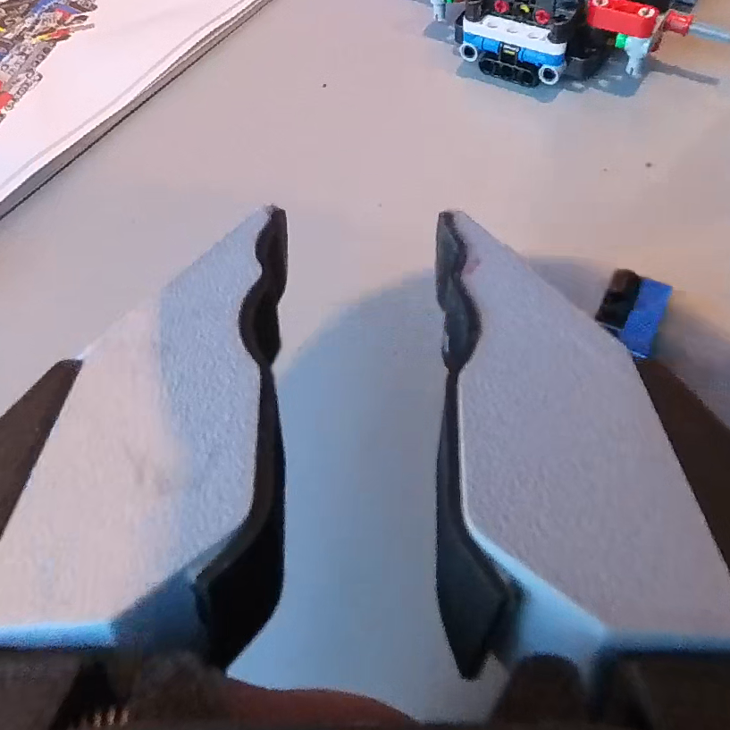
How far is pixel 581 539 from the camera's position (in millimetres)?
74

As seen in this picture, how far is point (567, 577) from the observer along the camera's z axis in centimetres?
7.0

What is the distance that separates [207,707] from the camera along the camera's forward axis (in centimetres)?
6.1

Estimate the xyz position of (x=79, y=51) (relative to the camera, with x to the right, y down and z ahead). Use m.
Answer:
(-0.119, -0.132, 0.287)

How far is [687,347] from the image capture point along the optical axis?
198mm

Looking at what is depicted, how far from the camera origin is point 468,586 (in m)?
0.08

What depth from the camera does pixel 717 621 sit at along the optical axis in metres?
0.07

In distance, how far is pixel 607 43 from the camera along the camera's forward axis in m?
0.25

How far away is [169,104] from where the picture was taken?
272mm

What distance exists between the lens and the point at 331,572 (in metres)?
0.18
